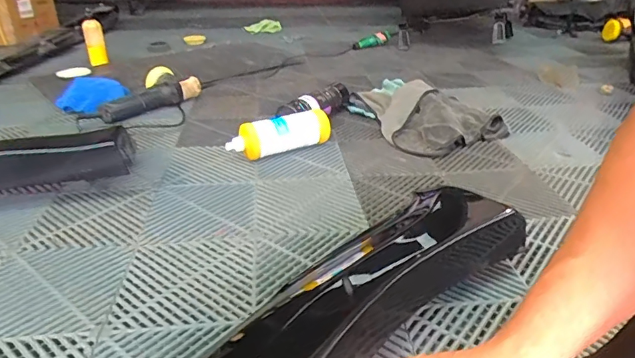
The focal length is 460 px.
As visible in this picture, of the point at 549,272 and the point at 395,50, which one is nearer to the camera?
the point at 549,272

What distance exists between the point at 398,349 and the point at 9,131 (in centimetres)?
114.6

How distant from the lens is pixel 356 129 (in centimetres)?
120.8

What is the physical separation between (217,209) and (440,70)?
114.0 cm

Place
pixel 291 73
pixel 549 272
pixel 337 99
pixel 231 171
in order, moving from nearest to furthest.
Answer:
pixel 549 272 < pixel 231 171 < pixel 337 99 < pixel 291 73

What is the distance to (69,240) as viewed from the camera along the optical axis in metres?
0.78

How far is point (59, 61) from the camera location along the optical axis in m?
1.74

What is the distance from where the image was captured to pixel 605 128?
1.19 meters

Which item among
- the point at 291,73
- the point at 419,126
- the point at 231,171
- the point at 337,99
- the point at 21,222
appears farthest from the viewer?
the point at 291,73

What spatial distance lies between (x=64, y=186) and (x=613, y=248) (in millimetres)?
917

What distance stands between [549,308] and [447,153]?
0.78 metres

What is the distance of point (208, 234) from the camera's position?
79.4 cm

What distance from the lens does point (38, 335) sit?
0.60 metres

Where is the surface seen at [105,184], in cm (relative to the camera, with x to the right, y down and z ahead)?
(-42.0, 1.1, 91.9)

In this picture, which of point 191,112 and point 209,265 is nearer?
point 209,265

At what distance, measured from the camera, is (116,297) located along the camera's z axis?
2.179ft

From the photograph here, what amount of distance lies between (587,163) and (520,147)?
0.14 meters

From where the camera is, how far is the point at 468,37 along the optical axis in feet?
6.32

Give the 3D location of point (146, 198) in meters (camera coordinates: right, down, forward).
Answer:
(-0.330, 0.037, 0.896)

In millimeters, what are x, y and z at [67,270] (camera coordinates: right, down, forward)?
(-384, 140, 713)

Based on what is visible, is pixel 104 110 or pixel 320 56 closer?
pixel 104 110

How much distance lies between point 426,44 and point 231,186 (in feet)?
4.34

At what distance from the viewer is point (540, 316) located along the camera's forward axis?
0.32 meters
